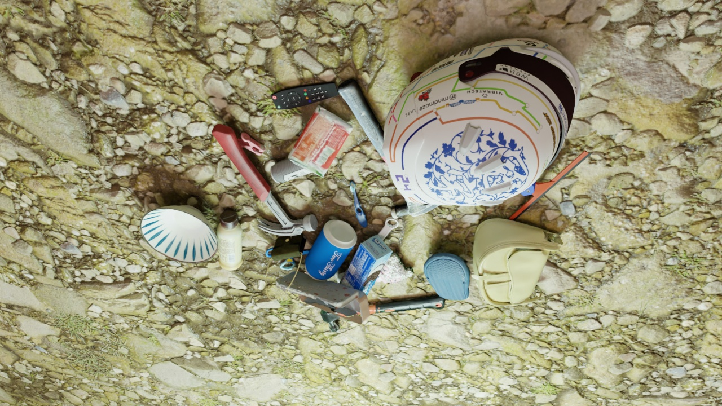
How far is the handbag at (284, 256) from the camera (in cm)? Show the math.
Edge pixels: (304, 237), (279, 267)
Actual span ≈ 8.7 cm
Span in pixels = √((304 - 279)² + (267 - 237)²) = 39 px
Focal length ≈ 520 px
Distance from the camera = focal length × actual span / span in pixels = 520 × 8.7 / 39 = 116.0 cm
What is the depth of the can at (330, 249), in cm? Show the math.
Edge pixels: (348, 223), (311, 276)
Actual span ≈ 14.6 cm
Span in pixels = √((348 - 311)² + (276 - 223)²) = 65 px
Distance from the camera = focal length × actual span / span in pixels = 520 × 14.6 / 65 = 116.8 cm
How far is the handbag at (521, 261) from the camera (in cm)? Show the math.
Edge pixels: (472, 246), (559, 246)
Actual span ≈ 19.0 cm
Span in pixels = 559 - 472 = 87 px
Distance from the camera = focal length × actual span / span in pixels = 520 × 19.0 / 87 = 113.6 cm
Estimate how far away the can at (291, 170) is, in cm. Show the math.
Edge pixels: (275, 181), (309, 170)
Actual span ≈ 7.2 cm
Span in pixels = √((309 - 275)² + (181 - 170)²) = 36 px
Distance from the camera = focal length × actual span / span in pixels = 520 × 7.2 / 36 = 104.0 cm
